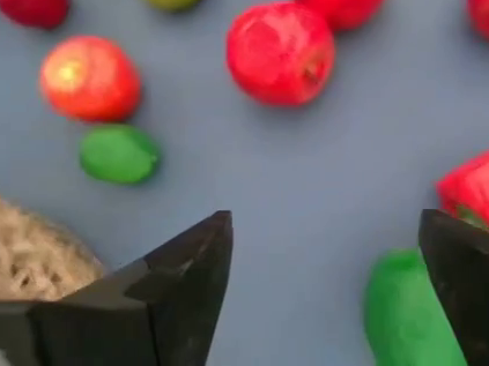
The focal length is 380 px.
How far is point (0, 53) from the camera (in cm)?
40.1
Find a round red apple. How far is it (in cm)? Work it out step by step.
Position in the image: (281, 52)
Endpoints: (227, 54), (334, 54)
Span in the image = 334 - 227 = 107 px
Physical span: about 8.0 cm
Depth = focal length * physical span / span in the image = 380 * 8.0 / 107 = 28.4 cm
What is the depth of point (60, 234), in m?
0.303
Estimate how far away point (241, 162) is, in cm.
31.9
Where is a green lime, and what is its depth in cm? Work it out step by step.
Position in the image: (119, 151)
Endpoints: (80, 154), (160, 154)
Span in the image = 160 - 80 = 80 px
Physical span: about 6.2 cm
Depth = focal length * physical span / span in the image = 380 * 6.2 / 80 = 29.4 cm
